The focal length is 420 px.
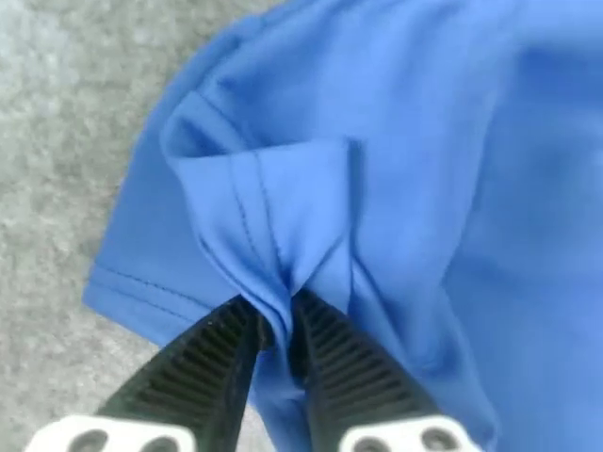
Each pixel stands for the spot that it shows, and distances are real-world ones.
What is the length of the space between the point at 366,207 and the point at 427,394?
56 millimetres

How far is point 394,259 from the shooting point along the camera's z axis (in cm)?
12.8

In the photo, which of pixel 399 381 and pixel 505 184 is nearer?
pixel 399 381

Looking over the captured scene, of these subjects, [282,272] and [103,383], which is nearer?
[282,272]

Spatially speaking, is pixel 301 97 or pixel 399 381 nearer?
pixel 399 381

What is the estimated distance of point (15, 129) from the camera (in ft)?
0.389

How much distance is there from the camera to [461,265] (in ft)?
0.438

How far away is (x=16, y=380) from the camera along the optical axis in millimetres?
148

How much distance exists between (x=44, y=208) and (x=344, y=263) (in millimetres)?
91

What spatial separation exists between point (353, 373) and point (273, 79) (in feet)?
0.251

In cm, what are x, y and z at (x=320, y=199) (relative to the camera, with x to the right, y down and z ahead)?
(0.3, -0.8, 12.1)

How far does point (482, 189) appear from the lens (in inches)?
4.96

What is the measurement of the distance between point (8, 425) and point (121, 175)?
0.357ft

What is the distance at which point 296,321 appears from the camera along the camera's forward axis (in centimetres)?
11.9

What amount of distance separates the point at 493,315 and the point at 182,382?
100 millimetres

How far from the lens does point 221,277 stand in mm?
128

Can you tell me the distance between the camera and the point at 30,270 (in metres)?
0.134

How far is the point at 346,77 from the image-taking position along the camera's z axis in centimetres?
11.5

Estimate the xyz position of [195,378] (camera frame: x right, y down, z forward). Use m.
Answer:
(-0.024, 0.032, 0.090)

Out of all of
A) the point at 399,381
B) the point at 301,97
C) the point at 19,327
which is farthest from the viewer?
the point at 19,327

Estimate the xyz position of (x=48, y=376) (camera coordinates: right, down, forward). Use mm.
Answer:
(-91, 52, 148)

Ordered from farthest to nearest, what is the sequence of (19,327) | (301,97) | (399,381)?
1. (19,327)
2. (301,97)
3. (399,381)

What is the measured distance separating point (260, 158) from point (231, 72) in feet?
0.076
